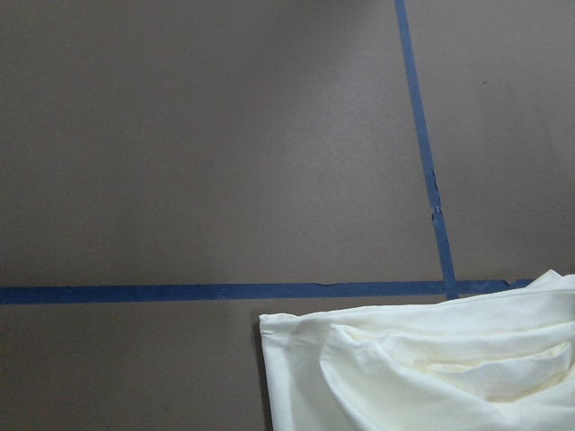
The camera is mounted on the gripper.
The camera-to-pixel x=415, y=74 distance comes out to 37 centimetres.
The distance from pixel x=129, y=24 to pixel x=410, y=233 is 27 centimetres.
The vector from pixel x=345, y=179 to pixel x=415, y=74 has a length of 13 centimetres.
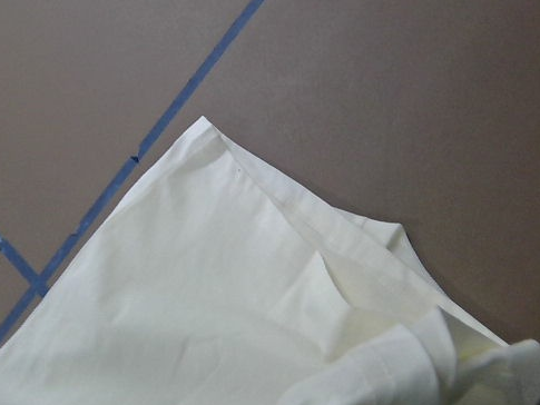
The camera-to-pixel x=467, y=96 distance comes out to 34 centimetres.
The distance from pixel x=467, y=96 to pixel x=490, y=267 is 11 centimetres.
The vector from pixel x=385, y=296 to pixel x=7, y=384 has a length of 28 centimetres.
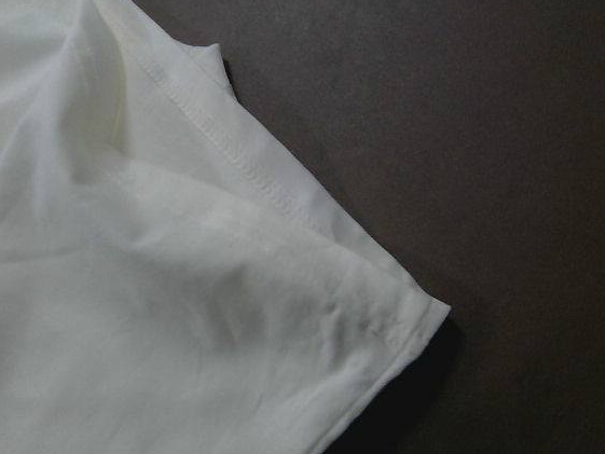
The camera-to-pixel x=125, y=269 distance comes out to 20 centimetres.
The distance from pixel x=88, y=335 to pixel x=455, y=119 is 17 centimetres.
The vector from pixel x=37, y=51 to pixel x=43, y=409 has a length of 17 centimetres.
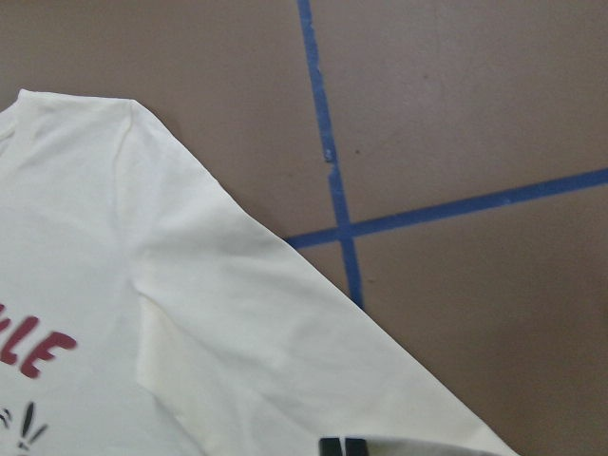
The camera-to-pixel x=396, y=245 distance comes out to 31 centimetres.
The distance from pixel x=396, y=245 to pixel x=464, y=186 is 6 centimetres.
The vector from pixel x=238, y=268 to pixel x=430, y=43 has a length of 22 centimetres.
